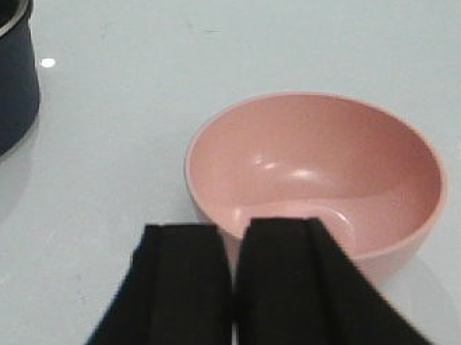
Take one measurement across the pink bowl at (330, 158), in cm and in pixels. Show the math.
Actual size ≈ 13.1 cm
Edges: (186, 162), (443, 201)
Size in pixels = √((443 − 186)² + (201 − 162)²) = 260 px
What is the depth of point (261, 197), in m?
0.40
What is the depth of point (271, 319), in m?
0.09
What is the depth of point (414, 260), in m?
0.38
